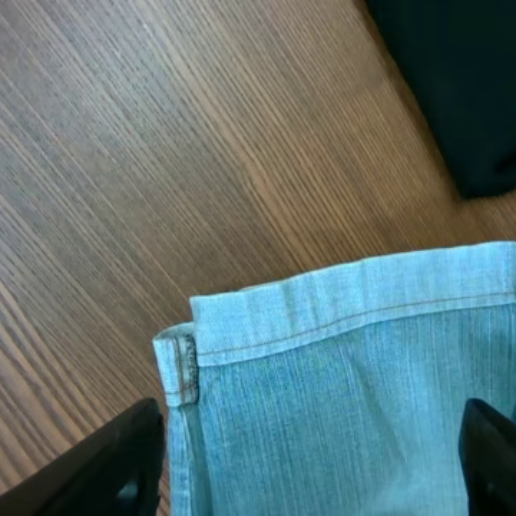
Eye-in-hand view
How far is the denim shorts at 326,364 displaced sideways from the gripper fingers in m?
From here, 0.006m to the right.
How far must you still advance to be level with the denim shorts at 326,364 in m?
0.111m in the pointing direction.
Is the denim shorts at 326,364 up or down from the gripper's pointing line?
Move down.
